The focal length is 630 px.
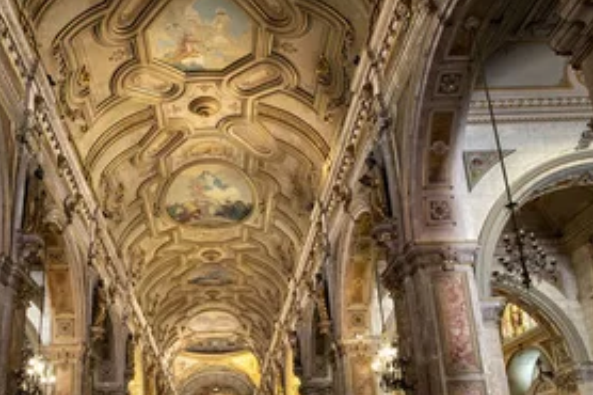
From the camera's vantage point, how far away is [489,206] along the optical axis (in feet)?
39.3

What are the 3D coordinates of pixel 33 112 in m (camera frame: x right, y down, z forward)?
(-4.96, -1.62, 11.47)

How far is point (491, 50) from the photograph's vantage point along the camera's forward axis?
36.5 feet

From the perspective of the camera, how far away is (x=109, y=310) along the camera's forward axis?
18522 mm

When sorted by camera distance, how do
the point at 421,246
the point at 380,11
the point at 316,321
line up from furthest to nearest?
the point at 316,321 → the point at 380,11 → the point at 421,246

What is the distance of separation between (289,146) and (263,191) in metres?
3.19

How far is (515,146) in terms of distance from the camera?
488 inches

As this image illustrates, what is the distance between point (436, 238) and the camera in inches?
404

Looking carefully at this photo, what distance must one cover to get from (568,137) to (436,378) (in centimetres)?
563

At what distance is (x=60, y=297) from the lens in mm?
14736

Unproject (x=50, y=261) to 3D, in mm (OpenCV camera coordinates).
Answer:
(-5805, 1470, 14003)

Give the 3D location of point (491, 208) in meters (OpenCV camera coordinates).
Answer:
(3.33, 0.26, 11.91)

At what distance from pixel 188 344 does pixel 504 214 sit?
2979cm

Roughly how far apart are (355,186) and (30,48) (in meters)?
7.18

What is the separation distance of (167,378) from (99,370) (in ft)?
50.2

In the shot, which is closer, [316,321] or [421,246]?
[421,246]

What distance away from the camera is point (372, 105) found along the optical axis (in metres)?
12.4

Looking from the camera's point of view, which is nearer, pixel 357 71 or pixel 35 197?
pixel 35 197

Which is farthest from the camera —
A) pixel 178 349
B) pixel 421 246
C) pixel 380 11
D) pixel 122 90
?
pixel 178 349

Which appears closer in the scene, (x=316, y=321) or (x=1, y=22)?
(x=1, y=22)

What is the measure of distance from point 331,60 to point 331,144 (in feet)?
8.22

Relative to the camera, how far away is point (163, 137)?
717 inches

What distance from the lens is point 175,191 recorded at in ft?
68.6
